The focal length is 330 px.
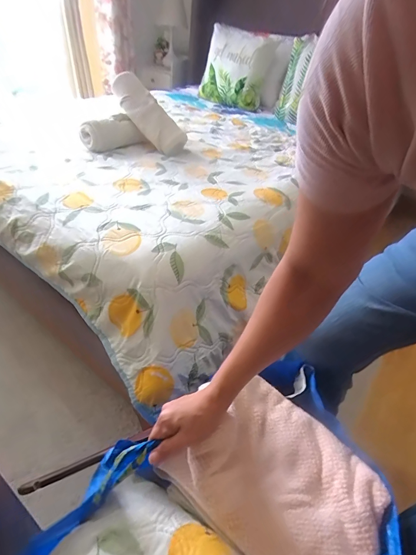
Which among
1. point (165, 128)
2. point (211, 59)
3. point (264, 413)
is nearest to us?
point (264, 413)

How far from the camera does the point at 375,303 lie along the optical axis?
52.3 cm

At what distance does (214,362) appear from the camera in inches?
30.71

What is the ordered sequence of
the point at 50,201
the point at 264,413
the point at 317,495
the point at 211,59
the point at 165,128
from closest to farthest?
the point at 317,495 → the point at 264,413 → the point at 50,201 → the point at 165,128 → the point at 211,59

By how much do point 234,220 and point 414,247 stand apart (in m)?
0.421

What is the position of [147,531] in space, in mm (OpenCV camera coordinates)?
(-80, 332, 431)

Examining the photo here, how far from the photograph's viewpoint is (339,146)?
0.780 ft

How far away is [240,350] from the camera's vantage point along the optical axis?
42.9 cm

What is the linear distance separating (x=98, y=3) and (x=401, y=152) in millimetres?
2012

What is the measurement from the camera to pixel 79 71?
1.550 meters

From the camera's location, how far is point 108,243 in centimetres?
71.0

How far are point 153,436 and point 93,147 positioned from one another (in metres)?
0.978

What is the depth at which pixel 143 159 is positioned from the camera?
1.108 m

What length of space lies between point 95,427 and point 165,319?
449mm

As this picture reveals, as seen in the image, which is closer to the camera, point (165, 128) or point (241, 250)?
point (241, 250)

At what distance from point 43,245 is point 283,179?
28.28 inches

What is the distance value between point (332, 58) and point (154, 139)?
1.017 m

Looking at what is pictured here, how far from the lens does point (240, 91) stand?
5.472 ft

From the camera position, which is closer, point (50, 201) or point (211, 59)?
point (50, 201)

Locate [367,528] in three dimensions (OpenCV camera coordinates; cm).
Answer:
(20.9, 32.8, 43.1)

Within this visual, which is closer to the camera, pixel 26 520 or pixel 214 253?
pixel 26 520

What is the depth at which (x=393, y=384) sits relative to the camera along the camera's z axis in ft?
3.557

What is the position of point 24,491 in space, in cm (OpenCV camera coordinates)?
(-28.7, 33.4, 51.6)
